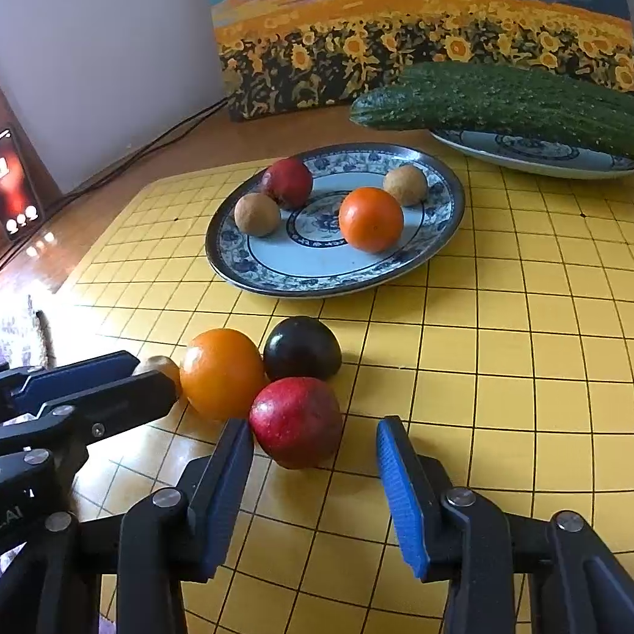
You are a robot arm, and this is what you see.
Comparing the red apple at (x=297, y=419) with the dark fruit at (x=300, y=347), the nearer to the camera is the red apple.
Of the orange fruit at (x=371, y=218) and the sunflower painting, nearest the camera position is the orange fruit.
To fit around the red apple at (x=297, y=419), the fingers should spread 0.028 m.
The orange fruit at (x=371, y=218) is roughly 0.030 m across.
